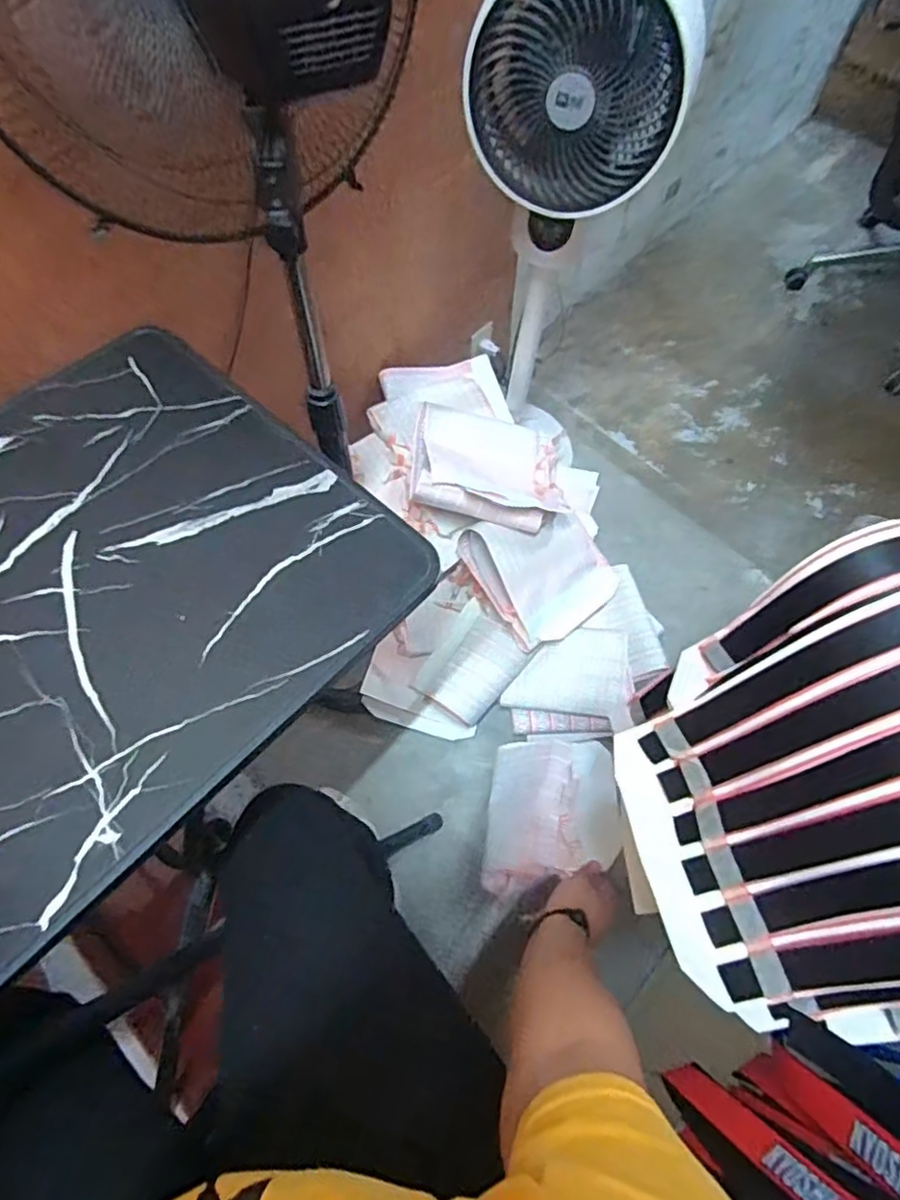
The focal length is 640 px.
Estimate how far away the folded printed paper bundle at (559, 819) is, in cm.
76.1
